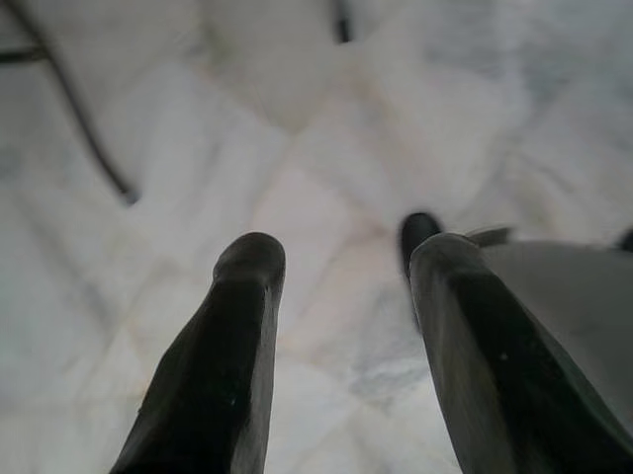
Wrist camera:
Query: i need the depth for the surface at 211,221
A rough figure will do. Write numbers in words.
Result: sixty-four centimetres
Query: Answer this for the image: the surface at 396,337 closer to the camera than the surface at 36,185? Answer yes or no.
Result: yes
Query: Distance between the surface at 36,185 and the surface at 368,233 please
A rough figure will do. Write numbers in words.
Result: sixty-six centimetres
Query: Could you estimate how far the surface at 304,434 is from the camera? A rough figure will do. Write numbers in words.
Result: sixty-five centimetres
Query: Find the distance between the surface at 368,233 and the camera. A rough figure will do. Write numbers in words.
Result: sixty centimetres
